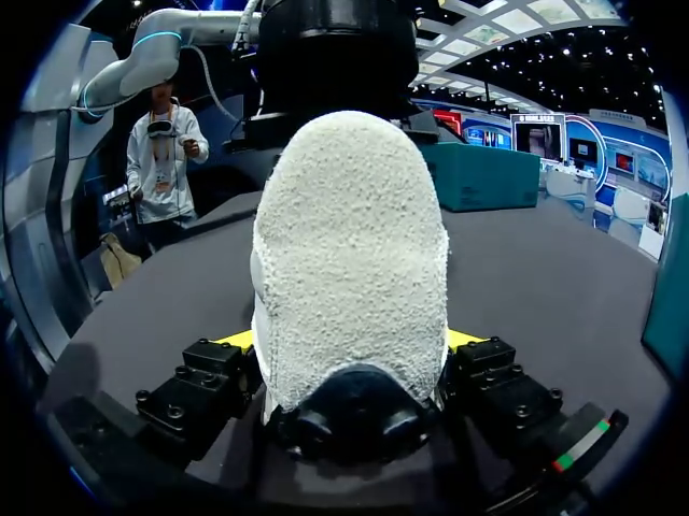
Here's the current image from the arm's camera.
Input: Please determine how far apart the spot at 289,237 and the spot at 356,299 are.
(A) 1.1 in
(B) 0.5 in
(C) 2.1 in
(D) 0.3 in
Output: (A)
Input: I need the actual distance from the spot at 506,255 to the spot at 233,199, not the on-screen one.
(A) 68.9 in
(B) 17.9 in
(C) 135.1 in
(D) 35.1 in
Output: (D)
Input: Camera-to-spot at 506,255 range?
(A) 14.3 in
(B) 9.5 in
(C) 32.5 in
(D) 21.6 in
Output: (B)
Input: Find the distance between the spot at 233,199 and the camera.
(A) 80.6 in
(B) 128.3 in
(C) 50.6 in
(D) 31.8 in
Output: (D)
